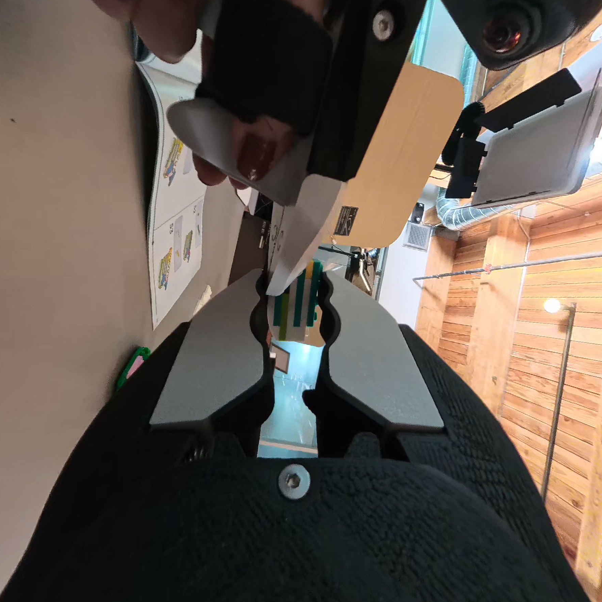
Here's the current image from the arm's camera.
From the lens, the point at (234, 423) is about 6.8 centimeters away.
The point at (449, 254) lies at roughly 425.9 centimeters from the camera.
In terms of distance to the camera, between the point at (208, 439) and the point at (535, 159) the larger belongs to the point at (535, 159).
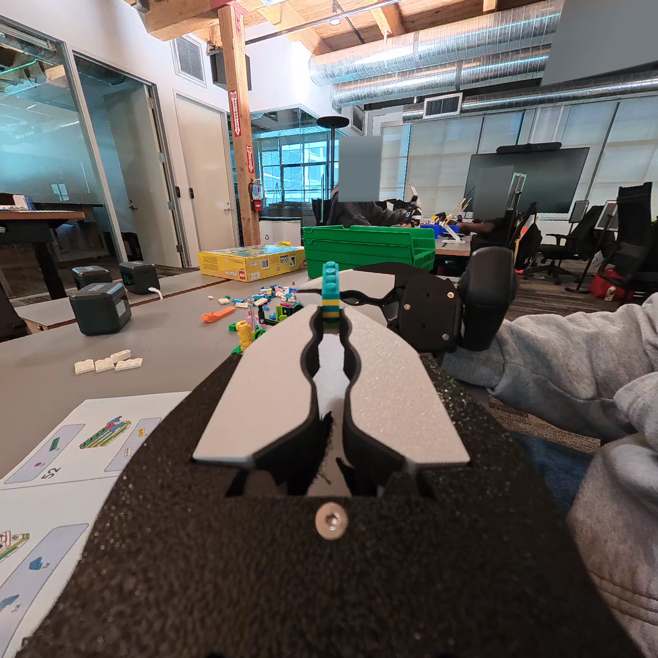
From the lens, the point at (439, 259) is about 192.5 centimeters away.
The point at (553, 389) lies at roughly 26.9 centimeters from the camera.
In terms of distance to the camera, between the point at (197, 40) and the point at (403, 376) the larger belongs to the point at (197, 40).
